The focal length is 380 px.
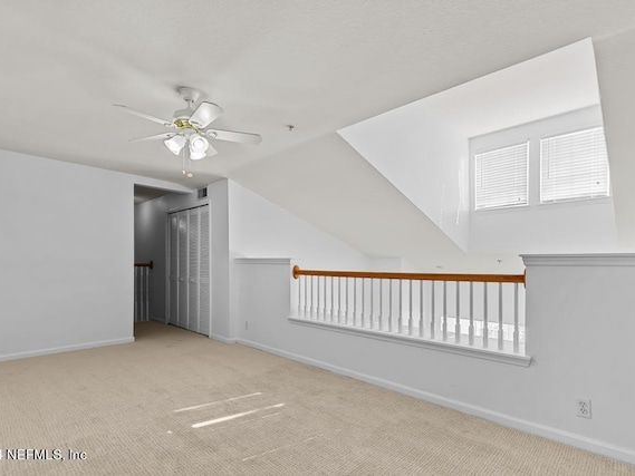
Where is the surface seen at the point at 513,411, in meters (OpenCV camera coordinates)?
(1.33, 1.18, 2.56)

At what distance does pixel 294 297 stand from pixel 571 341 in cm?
277

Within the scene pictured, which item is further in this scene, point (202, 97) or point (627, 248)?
point (627, 248)

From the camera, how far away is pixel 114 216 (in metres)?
5.08

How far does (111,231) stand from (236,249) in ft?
5.47

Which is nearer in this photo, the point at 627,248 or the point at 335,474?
the point at 335,474

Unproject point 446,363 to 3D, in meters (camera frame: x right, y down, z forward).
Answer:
(1.00, 0.97, 2.92)

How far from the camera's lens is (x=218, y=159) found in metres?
4.46

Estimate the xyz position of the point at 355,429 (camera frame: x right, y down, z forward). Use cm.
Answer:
(25, 129, 254)

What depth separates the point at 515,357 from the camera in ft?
8.36

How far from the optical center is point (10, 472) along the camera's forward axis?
205 centimetres

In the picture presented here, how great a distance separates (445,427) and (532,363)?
715 mm

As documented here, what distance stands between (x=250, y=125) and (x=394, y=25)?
1774 mm

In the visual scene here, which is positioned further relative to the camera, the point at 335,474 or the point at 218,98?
the point at 218,98

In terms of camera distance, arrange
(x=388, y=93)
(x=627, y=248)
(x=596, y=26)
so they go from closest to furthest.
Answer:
(x=596, y=26), (x=388, y=93), (x=627, y=248)

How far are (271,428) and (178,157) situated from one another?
10.4 feet

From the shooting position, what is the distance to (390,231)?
5.24m

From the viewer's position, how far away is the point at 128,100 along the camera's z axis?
113 inches

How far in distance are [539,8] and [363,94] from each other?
1.22 m

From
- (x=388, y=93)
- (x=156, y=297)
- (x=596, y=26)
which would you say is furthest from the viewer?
(x=156, y=297)

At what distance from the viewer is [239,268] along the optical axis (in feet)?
17.0

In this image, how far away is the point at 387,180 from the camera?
13.3ft

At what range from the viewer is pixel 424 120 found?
14.6ft
